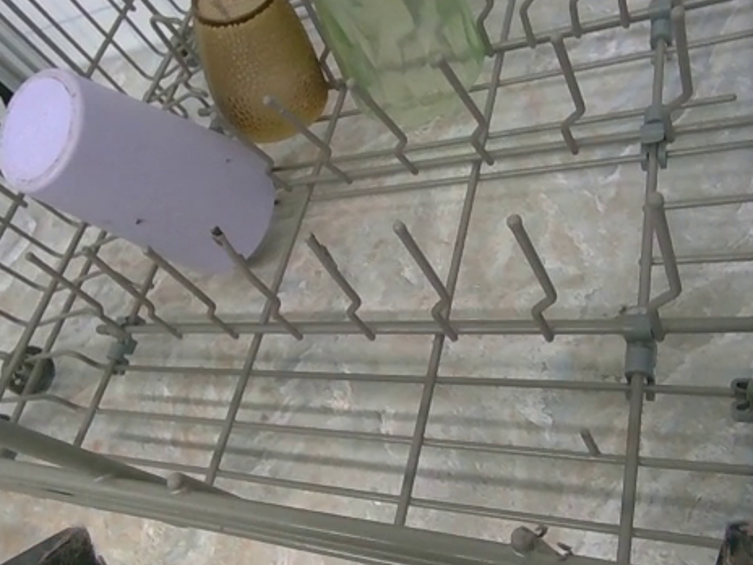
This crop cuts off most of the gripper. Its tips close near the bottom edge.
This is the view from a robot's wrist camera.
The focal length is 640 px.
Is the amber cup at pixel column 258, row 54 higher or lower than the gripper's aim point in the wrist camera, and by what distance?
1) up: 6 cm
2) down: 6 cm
1
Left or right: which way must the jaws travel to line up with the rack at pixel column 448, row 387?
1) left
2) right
2
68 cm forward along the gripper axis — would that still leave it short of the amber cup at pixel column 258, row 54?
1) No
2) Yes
1
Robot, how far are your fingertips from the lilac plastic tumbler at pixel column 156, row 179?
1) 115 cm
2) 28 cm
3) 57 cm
2
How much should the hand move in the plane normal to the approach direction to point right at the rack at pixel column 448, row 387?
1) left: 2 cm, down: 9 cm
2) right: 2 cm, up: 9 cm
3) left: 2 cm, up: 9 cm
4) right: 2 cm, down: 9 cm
4
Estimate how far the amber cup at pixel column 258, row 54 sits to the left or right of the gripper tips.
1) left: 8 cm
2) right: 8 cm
1
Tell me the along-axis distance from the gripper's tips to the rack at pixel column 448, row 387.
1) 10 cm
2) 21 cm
2
